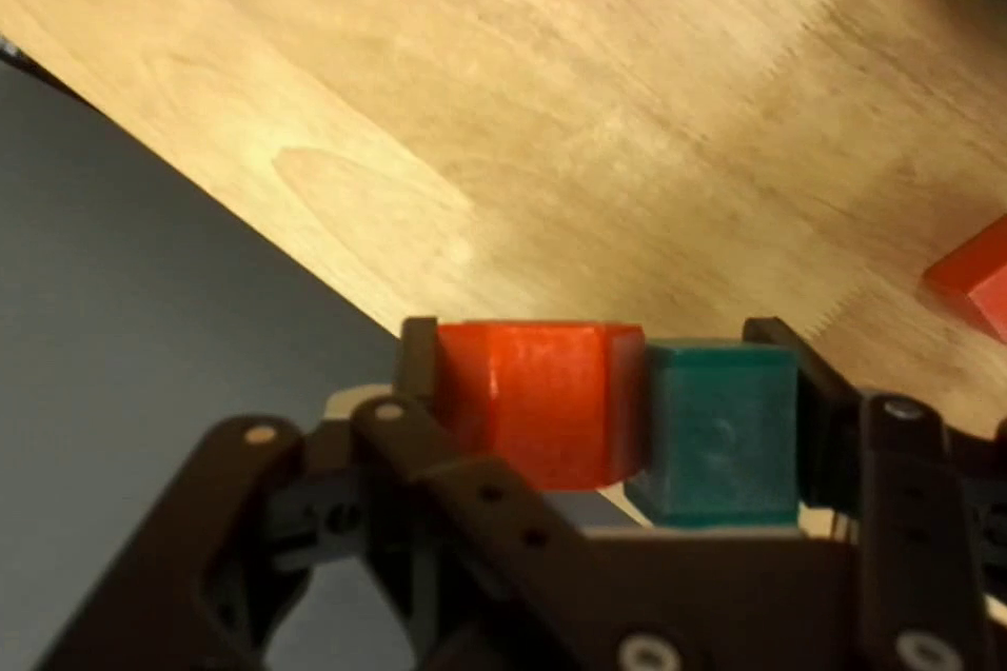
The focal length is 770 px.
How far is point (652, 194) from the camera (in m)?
0.31
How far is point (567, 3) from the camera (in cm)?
30.3
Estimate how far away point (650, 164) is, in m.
0.31
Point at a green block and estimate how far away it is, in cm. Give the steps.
Position in the image: (714, 479)
Opposite edges: (650, 433), (795, 433)
Span in pixels = 795 - 650 = 145 px
Actual span ≈ 2.6 cm
Distance from the camera = focal length * actual span / span in pixels = 770 * 2.6 / 145 = 13.8 cm
